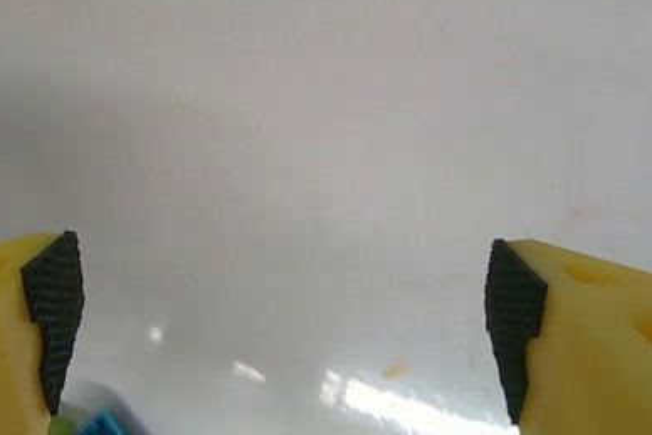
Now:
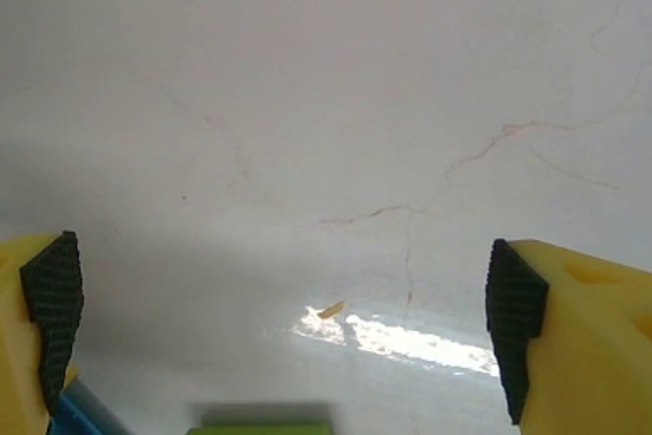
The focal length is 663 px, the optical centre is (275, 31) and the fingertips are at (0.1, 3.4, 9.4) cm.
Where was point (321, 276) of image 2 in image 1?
[386, 337]
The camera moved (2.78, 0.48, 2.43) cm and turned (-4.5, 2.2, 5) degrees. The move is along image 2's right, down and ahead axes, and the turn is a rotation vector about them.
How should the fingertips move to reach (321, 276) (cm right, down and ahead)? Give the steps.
In image 1: (386, 337)
Lens distortion: small
With the camera's turn undone = (386, 337) rotated by (4.5, -2.2, -5) degrees = (380, 265)
Disparity in x = 380 - 321 = 59 px
Pixels from centre = 380 - 275 = 105 px
Depth = (focal length * move right - pixels from centre * move ahead) / disparity = (663 * 2.78 - 105 * 2.43) / 59 = (1843.14 - 255.15) / 59 = 1587.99 / 59 = 26.9 cm
Right of the camera = (x - centre x) * depth / focal length = (321 - 275) * 26.9 / 663 = 1.9 cm
Down from the camera = (y - centre y) * depth / focal length = (276 - 31) * 26.9 / 663 = 9.9 cm
Offset = (right, down, depth) - fingertips = (1.9, 9.9, 26.9) - (0.1, 3.4, 9.4) = (1.8, 6.5, 17.5) cm
Is that point where the fingertips would close? no
